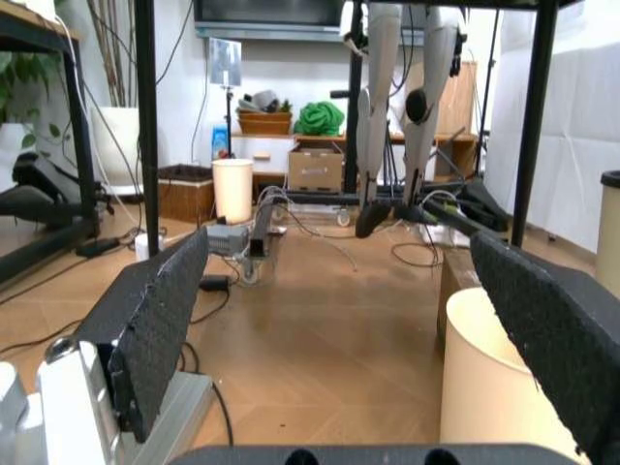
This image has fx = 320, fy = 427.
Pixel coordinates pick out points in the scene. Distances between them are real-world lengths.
Quick check: how far is point <379, 340> from point <505, 161>? around 1.62 m
Quick check: how far is point <581, 191> from point <77, 190>? around 2.56 m
Quick check: how far is point <493, 348> from point <166, 159>? around 2.53 m
Compare the depth of point <466, 176> and point <77, 190>; which is closer to the camera? point <77, 190>
How far away from the viewer does point <505, 161> sit? around 2.01 m
Which lies at the greater depth: point <581, 191> or point <166, 159>? point <166, 159>
Depth-wise, which is further back, point <493, 348> or point <379, 340>? point <379, 340>
